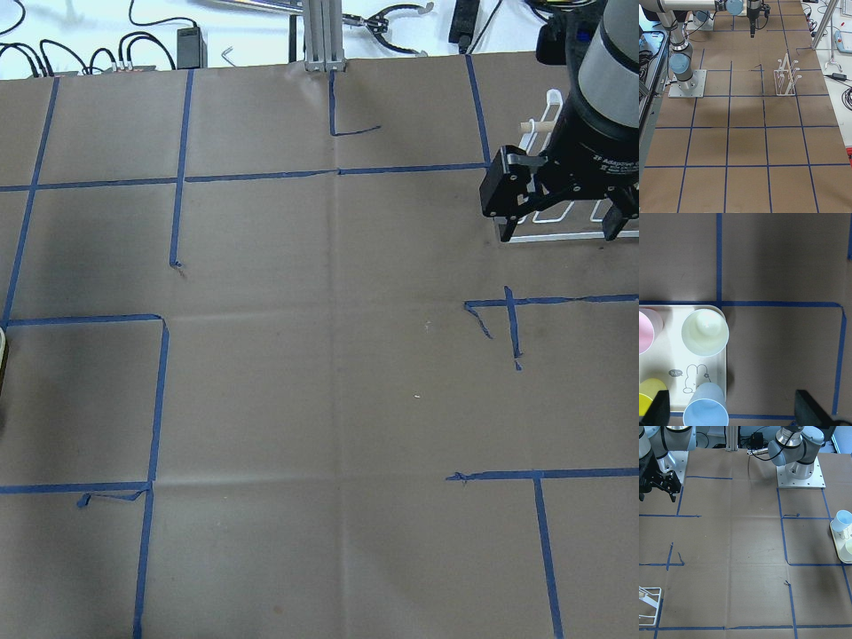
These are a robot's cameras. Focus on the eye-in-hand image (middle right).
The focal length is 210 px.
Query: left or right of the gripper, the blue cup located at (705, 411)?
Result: left
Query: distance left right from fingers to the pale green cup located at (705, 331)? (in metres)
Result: 0.039 metres to the left
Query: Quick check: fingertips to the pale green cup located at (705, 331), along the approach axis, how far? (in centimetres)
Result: ~24.9 centimetres
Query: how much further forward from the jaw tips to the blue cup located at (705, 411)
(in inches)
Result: ~9.3 inches
